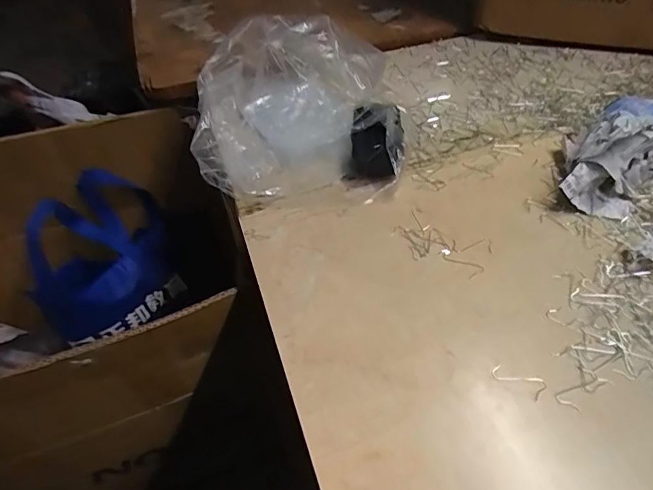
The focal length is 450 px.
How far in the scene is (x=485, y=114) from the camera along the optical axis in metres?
0.539

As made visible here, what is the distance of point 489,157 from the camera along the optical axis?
481 mm

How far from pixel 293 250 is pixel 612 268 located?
271 millimetres

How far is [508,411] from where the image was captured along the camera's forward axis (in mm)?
301

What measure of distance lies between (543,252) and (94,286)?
581 mm

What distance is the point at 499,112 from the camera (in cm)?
53.7

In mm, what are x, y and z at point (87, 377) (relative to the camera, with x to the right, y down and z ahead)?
(-221, 122, 420)

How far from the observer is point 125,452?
22.39 inches

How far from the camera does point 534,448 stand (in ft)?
0.929

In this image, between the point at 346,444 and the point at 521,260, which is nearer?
the point at 346,444

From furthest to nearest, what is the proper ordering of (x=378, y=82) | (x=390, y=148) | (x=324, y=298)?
1. (x=378, y=82)
2. (x=390, y=148)
3. (x=324, y=298)

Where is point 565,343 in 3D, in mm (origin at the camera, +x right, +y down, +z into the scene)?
(176, 73, 331)

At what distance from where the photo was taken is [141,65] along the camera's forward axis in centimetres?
63.2

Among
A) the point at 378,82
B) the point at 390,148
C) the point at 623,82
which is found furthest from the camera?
the point at 623,82

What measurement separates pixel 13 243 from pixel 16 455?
315mm

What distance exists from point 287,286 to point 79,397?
0.243 metres

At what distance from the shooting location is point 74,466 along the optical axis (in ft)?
1.761

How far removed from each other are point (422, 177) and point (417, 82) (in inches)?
7.62

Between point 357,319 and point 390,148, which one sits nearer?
point 357,319

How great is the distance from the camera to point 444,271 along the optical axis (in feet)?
1.250

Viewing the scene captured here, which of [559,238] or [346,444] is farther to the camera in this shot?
[559,238]

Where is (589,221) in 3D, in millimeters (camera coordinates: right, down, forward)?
(240, -22, 409)

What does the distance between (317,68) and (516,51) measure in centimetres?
31.4
